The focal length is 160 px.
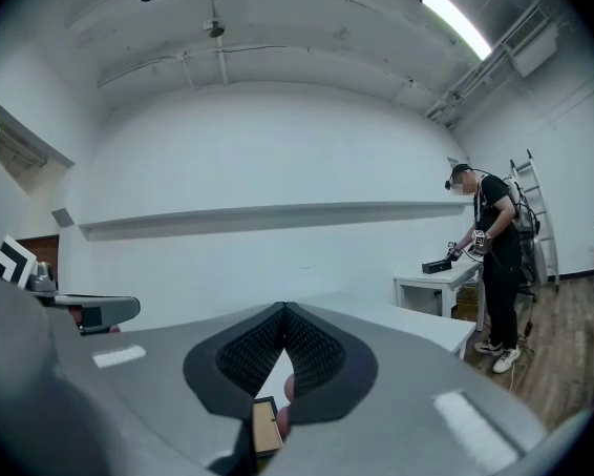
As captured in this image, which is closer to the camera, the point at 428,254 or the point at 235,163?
the point at 235,163

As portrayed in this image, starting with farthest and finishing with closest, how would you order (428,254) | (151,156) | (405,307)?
(428,254)
(405,307)
(151,156)

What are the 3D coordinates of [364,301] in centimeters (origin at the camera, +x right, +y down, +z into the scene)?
(41.0, 38.4, 89.8)

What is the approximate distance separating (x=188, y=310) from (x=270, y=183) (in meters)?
1.175

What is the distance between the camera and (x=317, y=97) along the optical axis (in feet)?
4.572

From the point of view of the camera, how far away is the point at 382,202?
132.9 centimetres

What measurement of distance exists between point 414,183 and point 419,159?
0.446 metres

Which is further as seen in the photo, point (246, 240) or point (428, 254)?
point (428, 254)

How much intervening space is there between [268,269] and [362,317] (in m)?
0.743

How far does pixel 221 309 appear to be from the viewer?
1.069 metres

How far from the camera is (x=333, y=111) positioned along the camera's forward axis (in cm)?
139.0

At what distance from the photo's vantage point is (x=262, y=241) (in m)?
1.203

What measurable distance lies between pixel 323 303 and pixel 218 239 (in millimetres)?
892

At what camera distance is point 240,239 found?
1.174 metres

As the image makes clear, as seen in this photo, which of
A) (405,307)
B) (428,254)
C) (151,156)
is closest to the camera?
(151,156)

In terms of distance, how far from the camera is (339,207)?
52.27 inches

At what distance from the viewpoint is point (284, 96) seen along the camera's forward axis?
1316 millimetres

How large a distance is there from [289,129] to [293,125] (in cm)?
7.3

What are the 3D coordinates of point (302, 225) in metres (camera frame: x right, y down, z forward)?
(0.047, -0.102, 1.280)

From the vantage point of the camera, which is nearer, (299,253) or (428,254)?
(299,253)

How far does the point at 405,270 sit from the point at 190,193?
203.5 cm

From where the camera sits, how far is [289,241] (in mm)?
1241

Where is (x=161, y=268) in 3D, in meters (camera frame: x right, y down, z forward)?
(-1.079, 0.261, 1.015)
